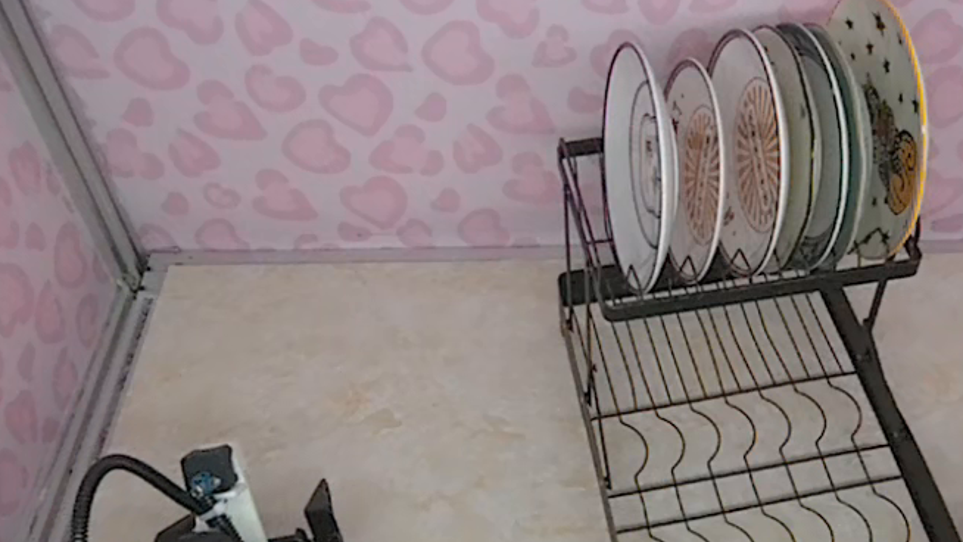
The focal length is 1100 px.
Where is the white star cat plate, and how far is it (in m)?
(898, 161), 0.868 m
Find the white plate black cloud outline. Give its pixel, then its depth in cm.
(629, 180), 94.7 cm
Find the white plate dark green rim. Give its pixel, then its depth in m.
(829, 223), 0.840 m
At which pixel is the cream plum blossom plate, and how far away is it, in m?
(794, 233), 0.837 m
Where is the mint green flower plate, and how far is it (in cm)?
(834, 226), 84.1 cm
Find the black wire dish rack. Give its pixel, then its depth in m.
(766, 466), 1.030 m
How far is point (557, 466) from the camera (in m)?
1.053
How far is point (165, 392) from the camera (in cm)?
113.0
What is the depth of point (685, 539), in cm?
98.7
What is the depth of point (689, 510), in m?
1.003
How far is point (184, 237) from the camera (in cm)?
125.0
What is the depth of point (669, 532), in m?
0.997
